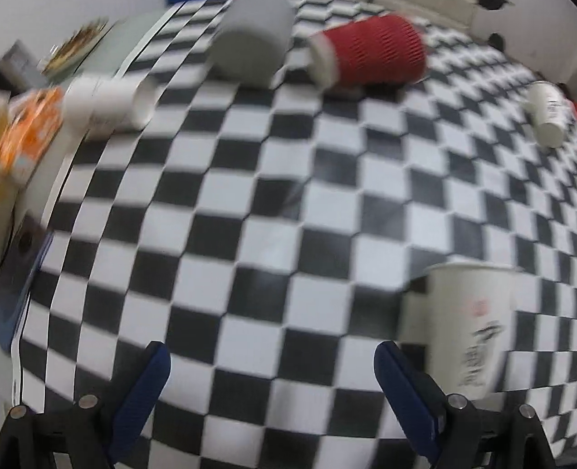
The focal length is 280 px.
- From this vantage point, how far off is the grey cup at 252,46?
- Approximately 24.8 centimetres
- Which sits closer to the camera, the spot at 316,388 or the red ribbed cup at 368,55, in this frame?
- The spot at 316,388
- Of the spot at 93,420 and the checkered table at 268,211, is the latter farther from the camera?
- Yes
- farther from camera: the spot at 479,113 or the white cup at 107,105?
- The spot at 479,113
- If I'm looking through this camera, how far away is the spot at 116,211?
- Approximately 24.7 centimetres
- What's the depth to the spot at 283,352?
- Approximately 20.8 centimetres
